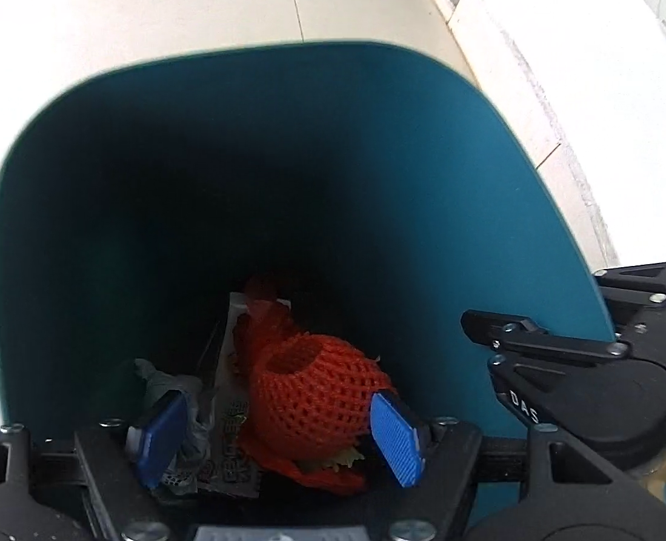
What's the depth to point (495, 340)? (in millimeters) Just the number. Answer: 208
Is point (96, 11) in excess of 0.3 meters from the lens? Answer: yes
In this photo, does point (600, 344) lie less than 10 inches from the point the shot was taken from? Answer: yes
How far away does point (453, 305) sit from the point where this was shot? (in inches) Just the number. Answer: 10.6
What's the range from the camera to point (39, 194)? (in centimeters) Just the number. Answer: 15.6
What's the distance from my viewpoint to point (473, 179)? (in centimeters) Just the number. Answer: 22.6
